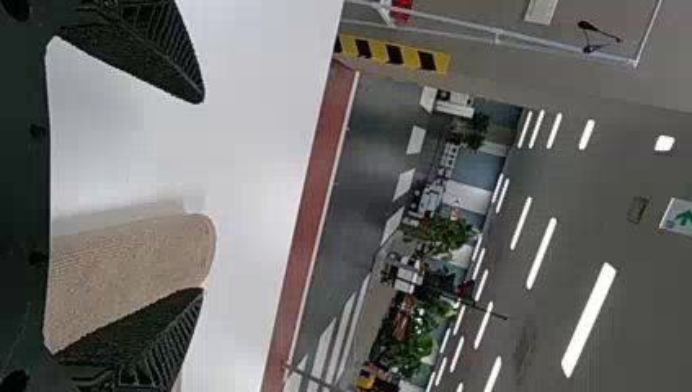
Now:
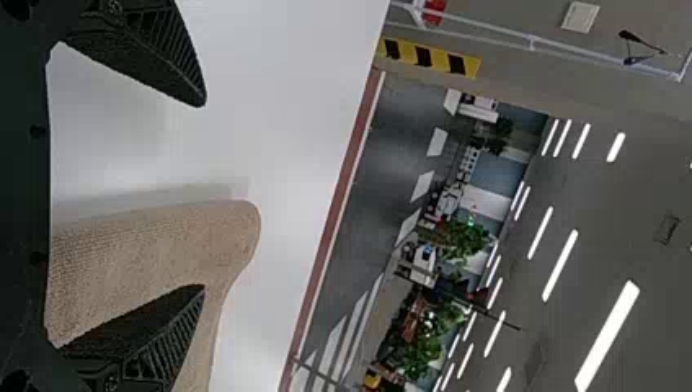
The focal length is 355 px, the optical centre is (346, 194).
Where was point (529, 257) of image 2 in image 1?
[512, 247]
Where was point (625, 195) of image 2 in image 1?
[598, 180]
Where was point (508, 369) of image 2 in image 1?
[498, 359]
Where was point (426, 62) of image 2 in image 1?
[398, 60]
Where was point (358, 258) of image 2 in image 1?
[344, 260]
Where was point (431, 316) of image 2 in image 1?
[421, 312]
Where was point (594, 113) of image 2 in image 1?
[564, 102]
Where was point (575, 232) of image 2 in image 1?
[554, 220]
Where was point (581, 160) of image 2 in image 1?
[555, 150]
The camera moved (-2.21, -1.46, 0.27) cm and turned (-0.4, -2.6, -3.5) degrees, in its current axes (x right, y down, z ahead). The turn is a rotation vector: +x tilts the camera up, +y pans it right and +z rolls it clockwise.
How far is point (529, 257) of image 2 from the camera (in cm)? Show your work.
Match in image 1: (512, 247)
Lens distortion: small
Corrected for the turn = (512, 247) rotated by (0.4, 2.6, 3.5) degrees = (528, 256)
Shift in x = 528 - 529 = -1 px, too small to triangulate
Estimated depth ≈ 783.9 cm
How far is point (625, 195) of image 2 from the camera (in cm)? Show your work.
Match in image 1: (598, 180)
Lens distortion: small
Corrected for the turn = (598, 180) rotated by (0.4, 2.6, 3.5) degrees = (624, 193)
Shift in y = 193 - 195 = -2 px, too small to triangulate
Estimated depth ≈ 430.9 cm
